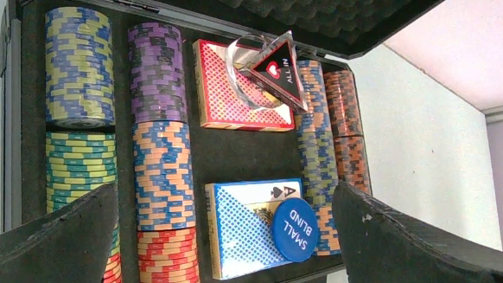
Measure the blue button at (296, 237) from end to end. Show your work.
True size ≈ 4.8 cm
Edge pixels: (287, 199), (303, 261)
Size in pixels = √((303 - 287)² + (261 - 199)²) = 64 px
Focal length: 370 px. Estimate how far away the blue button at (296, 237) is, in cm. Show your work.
Distance = focal length · true size / size in pixels = 370 · 4.8 / 64 = 27.8 cm
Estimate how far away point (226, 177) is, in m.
0.274
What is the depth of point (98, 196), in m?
0.128
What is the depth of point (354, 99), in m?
0.373
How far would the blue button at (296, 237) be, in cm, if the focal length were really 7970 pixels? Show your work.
Distance = focal length · true size / size in pixels = 7970 · 4.8 / 64 = 597.8 cm
